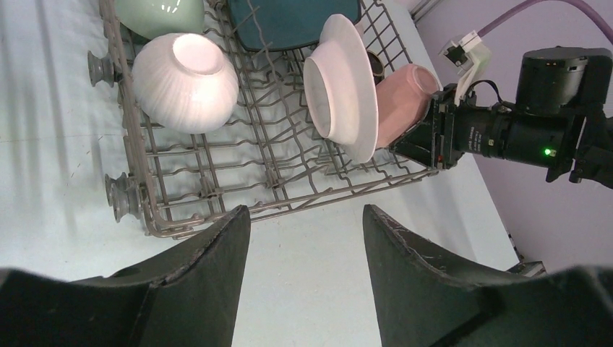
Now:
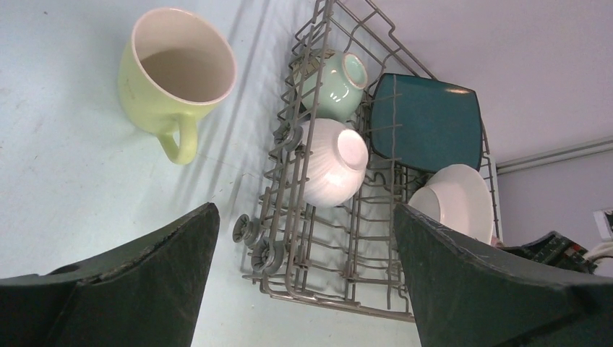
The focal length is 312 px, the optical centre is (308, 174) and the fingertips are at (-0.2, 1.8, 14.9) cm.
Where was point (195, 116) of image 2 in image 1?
out of view
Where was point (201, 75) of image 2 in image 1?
out of view
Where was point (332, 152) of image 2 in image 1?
[174, 67]
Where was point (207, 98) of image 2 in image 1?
out of view
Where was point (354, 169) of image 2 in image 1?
[210, 74]
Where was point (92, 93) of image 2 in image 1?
out of view
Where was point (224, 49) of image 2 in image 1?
out of view
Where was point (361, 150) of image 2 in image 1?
[210, 51]
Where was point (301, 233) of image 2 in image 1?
[197, 167]
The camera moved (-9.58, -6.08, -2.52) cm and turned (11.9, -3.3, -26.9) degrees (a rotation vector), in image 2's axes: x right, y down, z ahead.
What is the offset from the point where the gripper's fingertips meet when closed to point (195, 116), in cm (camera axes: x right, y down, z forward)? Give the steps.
Match in image 1: out of view, so can't triangulate
Depth by eye ≈ 24.8 cm
Right of the camera = (x - centre x) × depth / focal length = (195 - 308) × 24.8 / 312 = -9.0 cm
Down from the camera = (y - centre y) × depth / focal length = (116 - 174) × 24.8 / 312 = -4.6 cm
Offset = (right, down, depth) - fingertips = (-9.0, -4.6, 24.8) - (-0.2, 1.8, 14.9) = (-8.8, -6.4, 9.9) cm
Is that point where the fingertips would close? no
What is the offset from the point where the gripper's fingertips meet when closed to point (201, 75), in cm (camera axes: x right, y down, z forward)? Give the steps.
Match in image 1: out of view, so can't triangulate
Depth by eye ≈ 28.7 cm
Right of the camera ≈ -10.0 cm
Down from the camera ≈ -9.2 cm
Offset = (right, down, depth) - fingertips = (-10.0, -9.2, 28.7) - (-0.2, 1.8, 14.9) = (-9.8, -11.0, 13.8) cm
Is that point where the fingertips would close? no
